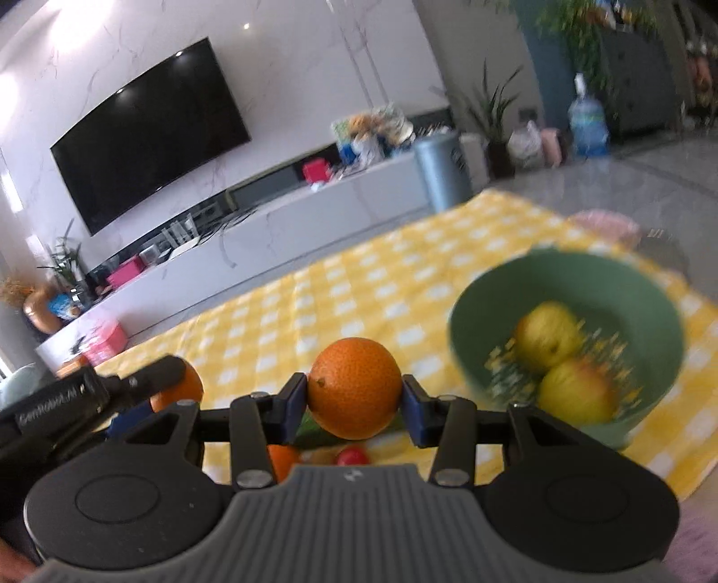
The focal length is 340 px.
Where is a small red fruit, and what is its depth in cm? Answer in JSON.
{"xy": [352, 456], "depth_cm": 25.0}
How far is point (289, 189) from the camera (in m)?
1.86
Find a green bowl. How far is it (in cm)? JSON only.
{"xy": [628, 287], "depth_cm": 22.5}
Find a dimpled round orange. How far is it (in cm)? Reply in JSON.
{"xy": [355, 388], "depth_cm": 11.6}
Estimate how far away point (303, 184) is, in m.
1.86
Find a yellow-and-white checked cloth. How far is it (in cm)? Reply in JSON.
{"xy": [359, 287], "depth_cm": 50.4}
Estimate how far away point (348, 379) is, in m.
0.12
